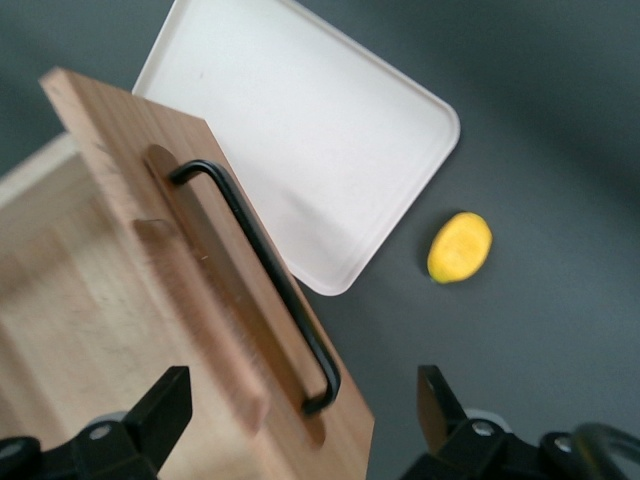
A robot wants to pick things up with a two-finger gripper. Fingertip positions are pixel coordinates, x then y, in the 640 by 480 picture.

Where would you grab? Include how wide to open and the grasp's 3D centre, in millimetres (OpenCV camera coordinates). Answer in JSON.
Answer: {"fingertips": [[427, 231], [485, 264]], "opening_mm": 75, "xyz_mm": [152, 8, 444]}

